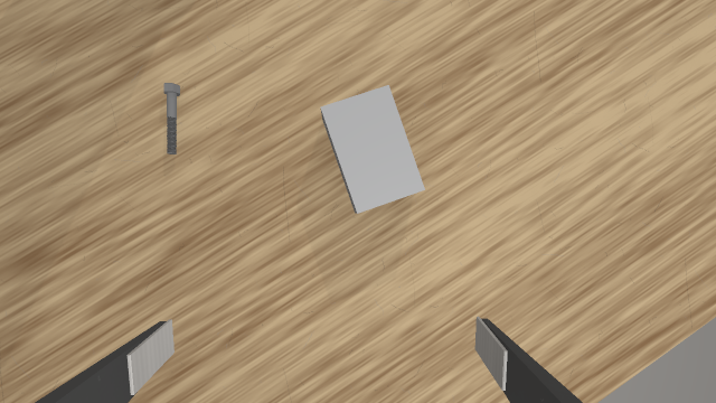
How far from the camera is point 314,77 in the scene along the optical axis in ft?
0.621

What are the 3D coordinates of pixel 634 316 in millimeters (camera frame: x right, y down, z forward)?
(171, 71, 199)

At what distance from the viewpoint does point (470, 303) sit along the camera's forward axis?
0.633 feet

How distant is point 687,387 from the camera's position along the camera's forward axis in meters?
0.860

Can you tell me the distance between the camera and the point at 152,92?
0.601 ft

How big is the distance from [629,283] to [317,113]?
218 millimetres

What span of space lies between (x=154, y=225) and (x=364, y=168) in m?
0.123

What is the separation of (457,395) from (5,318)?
0.844 feet

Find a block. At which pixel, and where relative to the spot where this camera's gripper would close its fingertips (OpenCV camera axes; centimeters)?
(371,149), offset (1.9, -7.3, 5.4)

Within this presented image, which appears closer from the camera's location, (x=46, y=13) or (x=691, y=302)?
(x=46, y=13)

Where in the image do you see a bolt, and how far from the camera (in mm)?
(171,115), 178 mm

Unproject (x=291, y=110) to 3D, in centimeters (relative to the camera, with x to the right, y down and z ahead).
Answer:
(-3.9, -5.3, 18.8)

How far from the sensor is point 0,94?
0.584ft

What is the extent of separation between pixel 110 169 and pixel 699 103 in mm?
360

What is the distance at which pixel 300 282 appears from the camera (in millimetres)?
187

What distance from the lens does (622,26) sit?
20.2 centimetres

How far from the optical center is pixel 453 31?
19.5 centimetres

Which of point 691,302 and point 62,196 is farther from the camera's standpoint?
point 691,302
